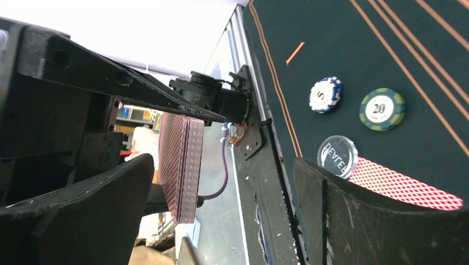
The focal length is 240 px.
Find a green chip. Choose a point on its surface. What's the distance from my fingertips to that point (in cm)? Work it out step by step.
Where the fingertips would meet: at (222, 159), depth: about 14.9 cm
Green chip: at (383, 107), depth: about 21.9 cm
Ahead = object depth - fingertip depth = 21.9 - 14.9 = 7.0 cm
Right of the fingertips: about 14.7 cm
Down from the fingertips: about -4.0 cm
Total distance = sqrt(ahead^2 + right^2 + down^2) = sqrt(7.0^2 + 14.7^2 + (-4.0)^2) = 16.8 cm
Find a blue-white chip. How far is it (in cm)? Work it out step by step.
Location: (328, 89)
Edges: (314, 110), (336, 77)
Apparent size = sqrt((336 - 314)^2 + (110 - 77)^2) = 40 px
Physical size: about 4.6 cm
Depth = focal length * physical size / apparent size = 240 * 4.6 / 40 = 27.6 cm
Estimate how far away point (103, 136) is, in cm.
17.3
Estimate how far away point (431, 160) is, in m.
0.186
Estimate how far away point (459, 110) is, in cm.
17.5
